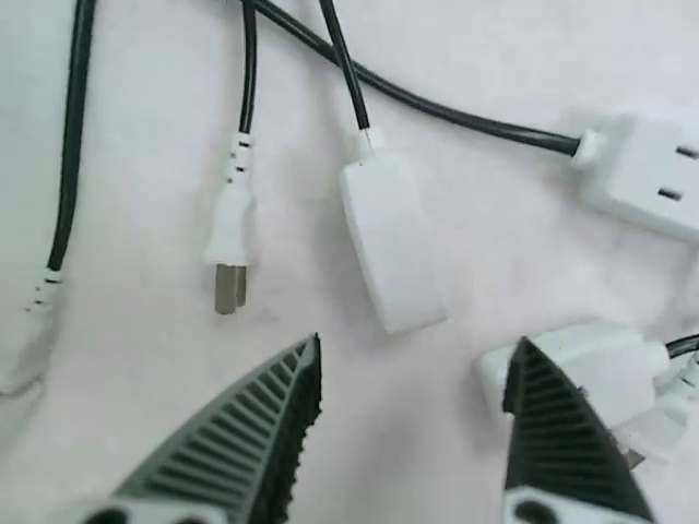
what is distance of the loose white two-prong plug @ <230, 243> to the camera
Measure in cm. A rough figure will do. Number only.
15

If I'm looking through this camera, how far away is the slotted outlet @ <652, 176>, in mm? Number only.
137

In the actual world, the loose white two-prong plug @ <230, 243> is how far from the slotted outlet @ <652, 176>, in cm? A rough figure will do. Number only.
12

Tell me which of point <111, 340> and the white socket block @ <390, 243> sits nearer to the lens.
white socket block @ <390, 243>

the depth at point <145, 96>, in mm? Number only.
153

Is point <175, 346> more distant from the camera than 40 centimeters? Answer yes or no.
no

